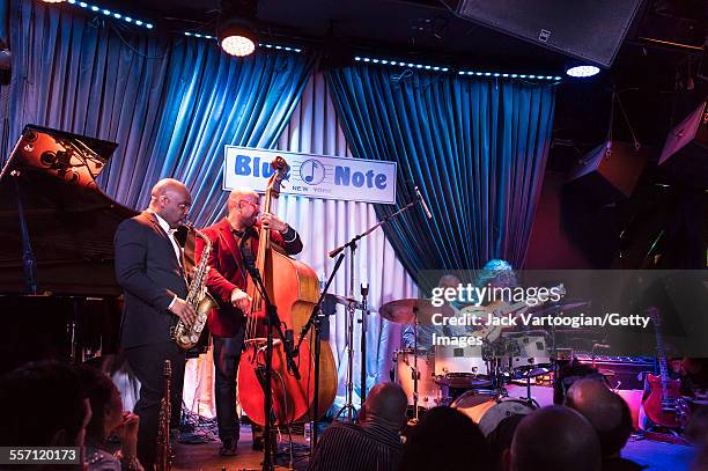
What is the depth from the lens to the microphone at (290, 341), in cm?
403.9
